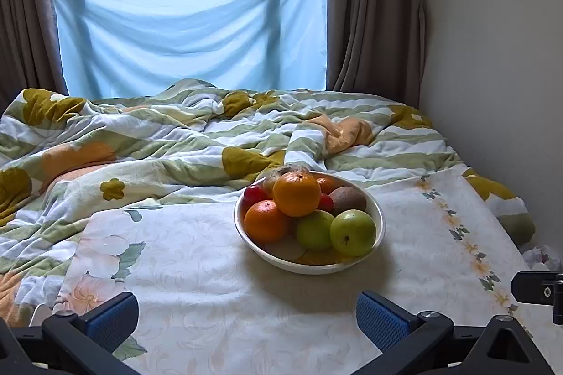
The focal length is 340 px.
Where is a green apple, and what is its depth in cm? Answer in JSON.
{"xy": [351, 229], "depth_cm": 36.2}
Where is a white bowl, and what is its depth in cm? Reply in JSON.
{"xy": [296, 270], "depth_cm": 38.0}
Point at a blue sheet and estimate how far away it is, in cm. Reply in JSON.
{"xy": [250, 25], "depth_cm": 141.6}
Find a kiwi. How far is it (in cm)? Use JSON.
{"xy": [346, 198], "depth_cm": 44.5}
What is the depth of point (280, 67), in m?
1.558
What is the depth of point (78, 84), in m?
1.480
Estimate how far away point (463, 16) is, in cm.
91.0
